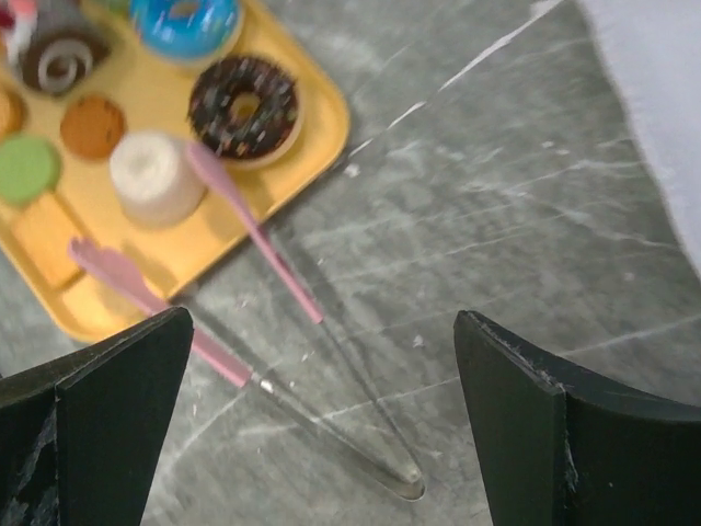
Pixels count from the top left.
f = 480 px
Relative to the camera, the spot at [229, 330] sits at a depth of 290 mm.
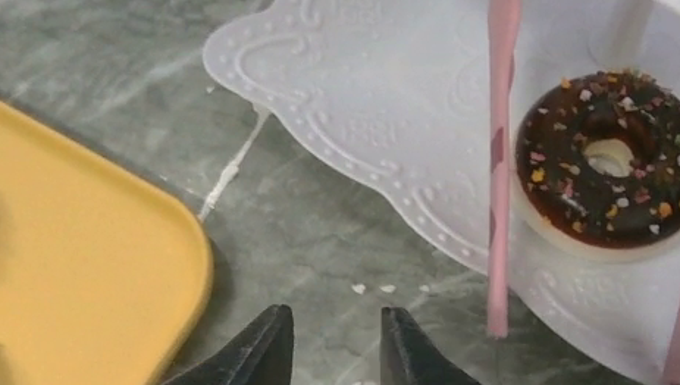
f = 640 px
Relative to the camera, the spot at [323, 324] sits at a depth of 230 mm.
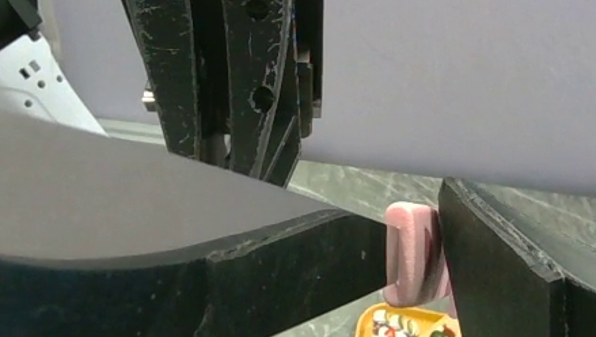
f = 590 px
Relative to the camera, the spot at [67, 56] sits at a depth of 811 mm.
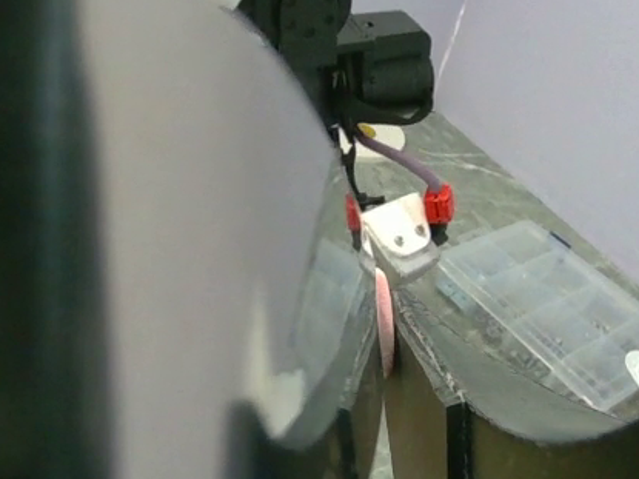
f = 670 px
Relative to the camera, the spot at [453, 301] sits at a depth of 665 mm.
